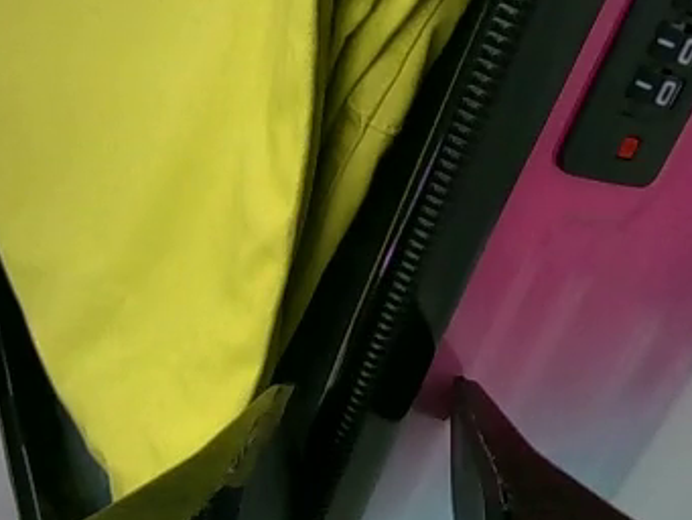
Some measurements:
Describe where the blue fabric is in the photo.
The fabric is yellow, on the left.

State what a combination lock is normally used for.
Keeping something securely closed

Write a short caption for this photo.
Yellow fabric lies beside the black zipper of a pink suitcase with a number lock.

closer to camera: the cloth at (139,63) or the combination lock at (676,53)?
The combination lock.

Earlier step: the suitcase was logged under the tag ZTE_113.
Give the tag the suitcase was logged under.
The suitcase was logged under the tag ZTE_113.

